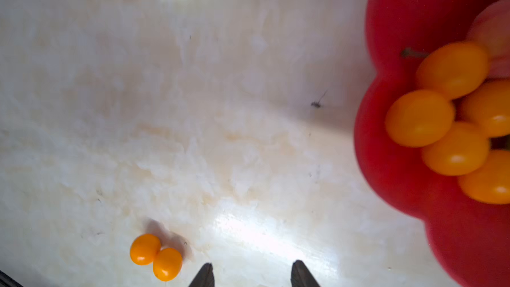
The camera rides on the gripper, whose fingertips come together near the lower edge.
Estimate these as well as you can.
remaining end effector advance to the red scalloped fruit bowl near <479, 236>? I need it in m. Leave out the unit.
0.028

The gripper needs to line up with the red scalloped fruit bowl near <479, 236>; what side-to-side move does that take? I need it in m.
right: 0.148

